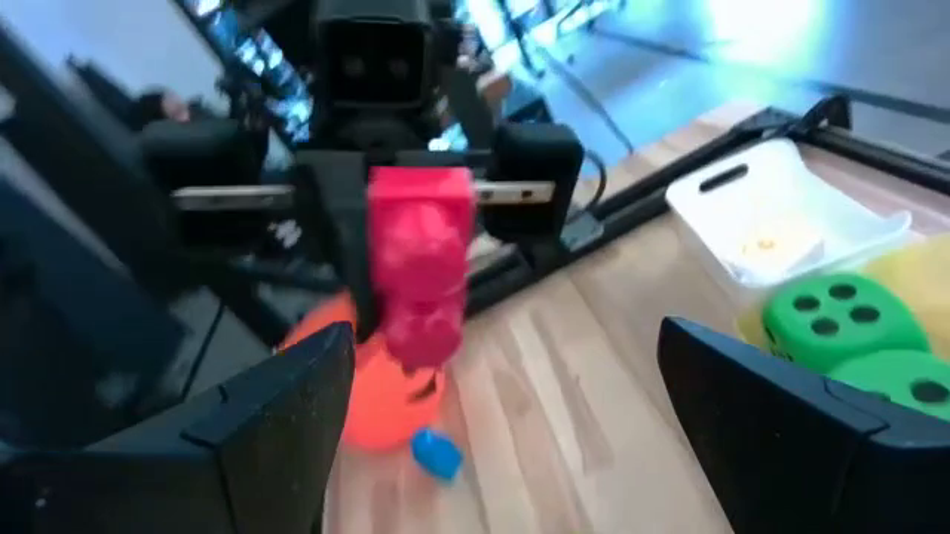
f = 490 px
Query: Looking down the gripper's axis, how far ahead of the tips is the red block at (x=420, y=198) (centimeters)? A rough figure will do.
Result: 5
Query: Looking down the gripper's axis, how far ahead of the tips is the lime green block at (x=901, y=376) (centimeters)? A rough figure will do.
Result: 15
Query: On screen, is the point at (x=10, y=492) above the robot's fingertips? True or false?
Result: false
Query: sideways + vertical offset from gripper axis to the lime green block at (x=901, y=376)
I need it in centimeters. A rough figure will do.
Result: right 25 / down 11
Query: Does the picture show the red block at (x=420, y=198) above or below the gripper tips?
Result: above
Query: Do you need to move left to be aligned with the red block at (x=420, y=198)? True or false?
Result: true
